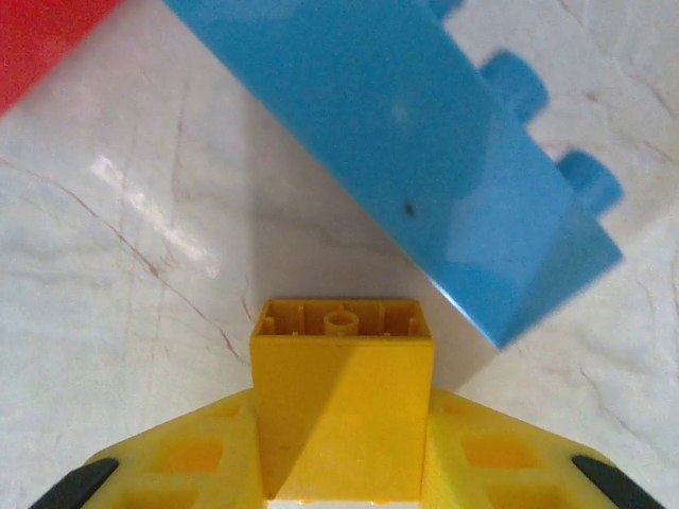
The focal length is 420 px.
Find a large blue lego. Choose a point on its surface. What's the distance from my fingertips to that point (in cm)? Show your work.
Where the fingertips would meet: pixel (341, 413), depth ≈ 9.3 cm
Large blue lego: pixel (403, 138), depth ≈ 4.5 cm
Ahead = object depth - fingertip depth = 4.5 - 9.3 = -4.8 cm
Right of the fingertips ≈ 0.6 cm
Down from the fingertips ≈ -4.8 cm
Total distance = √(ahead² + right² + down²) = √((-4.8)² + 0.6² + (-4.8)²) = 6.8 cm
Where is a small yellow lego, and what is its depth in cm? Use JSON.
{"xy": [342, 408], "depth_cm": 7.6}
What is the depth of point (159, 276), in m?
0.086
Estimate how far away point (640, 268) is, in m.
0.082
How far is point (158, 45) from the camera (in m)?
0.072
